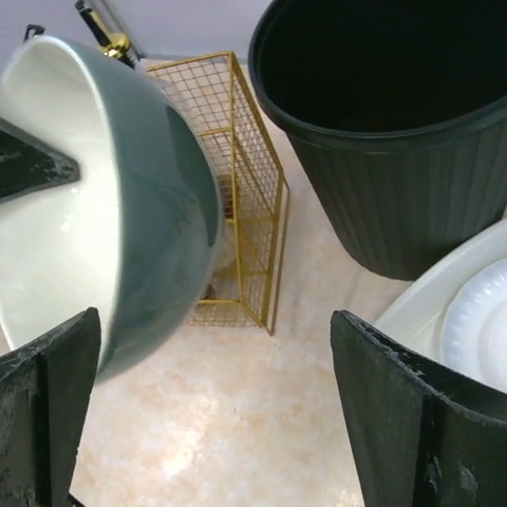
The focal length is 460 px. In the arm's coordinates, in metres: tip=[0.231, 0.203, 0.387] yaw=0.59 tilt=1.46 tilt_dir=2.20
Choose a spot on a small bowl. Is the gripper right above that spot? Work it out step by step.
Small bowl: pixel (99, 243)
Spot straight below the gripper: (359, 474)
Gap right in the image ≈ -0.094 m
Gap up in the image ≈ 0.087 m
Image right, in the arm's axes = (cos(yaw), sin(yaw)) = (cos(0.59), sin(0.59)) = (0.831, 0.556)
Image up, in the arm's axes = (-sin(yaw), cos(yaw)) = (-0.556, 0.831)
Move = gap right · image right + gap up · image up = -0.094 · (0.831, 0.556) + 0.087 · (-0.556, 0.831) = (-0.126, 0.020) m
Target = tip + move = (0.231, 0.203) + (-0.126, 0.020) = (0.105, 0.223) m
Distance to move = √((-0.126)² + 0.020²) = 0.128 m
Lined up (within 0.02 m)? 0.128 ≥ 0.02, so no
